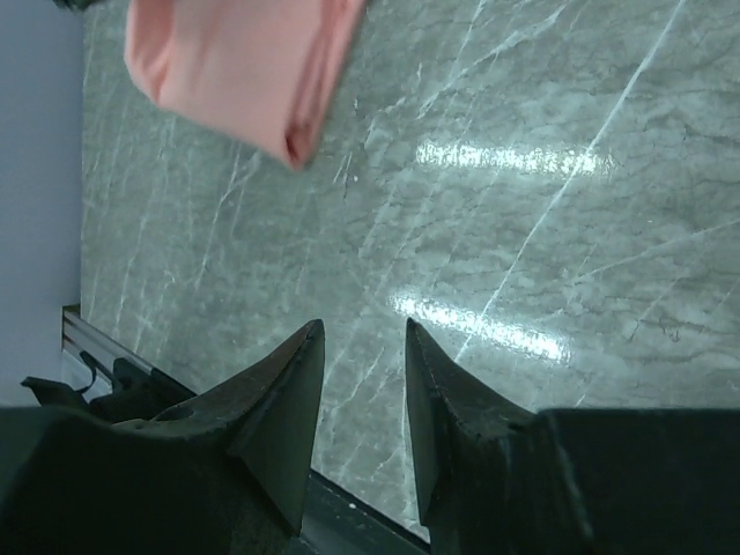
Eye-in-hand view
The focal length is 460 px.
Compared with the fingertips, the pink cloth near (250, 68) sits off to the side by 10.6 centimeters to the left.
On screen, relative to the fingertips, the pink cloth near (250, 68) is higher.
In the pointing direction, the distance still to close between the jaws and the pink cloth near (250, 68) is 29.5 centimeters.
